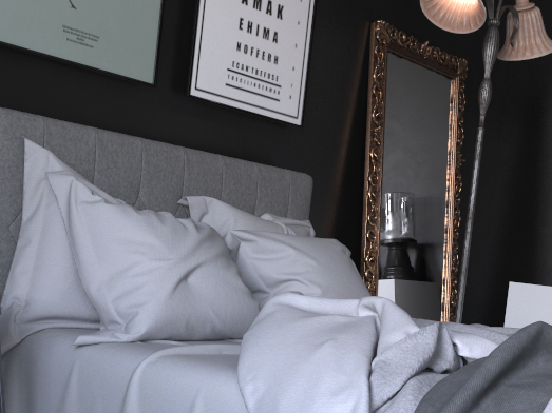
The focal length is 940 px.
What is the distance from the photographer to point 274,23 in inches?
174

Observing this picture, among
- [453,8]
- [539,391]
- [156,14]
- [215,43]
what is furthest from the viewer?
[453,8]

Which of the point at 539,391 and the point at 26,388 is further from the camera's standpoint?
the point at 26,388

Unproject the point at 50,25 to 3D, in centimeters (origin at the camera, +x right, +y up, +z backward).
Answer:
(-82, 65, -347)

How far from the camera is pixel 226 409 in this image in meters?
2.40

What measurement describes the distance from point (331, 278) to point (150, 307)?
96 centimetres

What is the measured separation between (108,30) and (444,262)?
273 cm

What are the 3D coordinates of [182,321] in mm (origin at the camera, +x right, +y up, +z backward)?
(-302, -371, -2985)

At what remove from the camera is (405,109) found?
529cm

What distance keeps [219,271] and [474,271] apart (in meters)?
3.35

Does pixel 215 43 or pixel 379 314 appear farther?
pixel 215 43

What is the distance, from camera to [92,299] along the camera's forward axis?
119 inches

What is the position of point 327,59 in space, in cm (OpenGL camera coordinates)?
(26, 74, -481)

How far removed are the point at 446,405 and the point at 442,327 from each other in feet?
1.50

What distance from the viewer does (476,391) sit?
6.47 ft

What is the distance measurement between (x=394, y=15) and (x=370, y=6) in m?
0.22

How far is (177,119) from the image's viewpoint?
404cm

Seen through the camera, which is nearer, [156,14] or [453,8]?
[156,14]

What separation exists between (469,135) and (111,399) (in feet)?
12.6

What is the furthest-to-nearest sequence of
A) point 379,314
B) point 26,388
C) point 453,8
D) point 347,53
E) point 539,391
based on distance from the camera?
1. point 347,53
2. point 453,8
3. point 26,388
4. point 379,314
5. point 539,391

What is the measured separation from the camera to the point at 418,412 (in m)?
1.99

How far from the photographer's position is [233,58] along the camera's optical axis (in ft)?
13.8

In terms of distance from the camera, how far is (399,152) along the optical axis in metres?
5.22
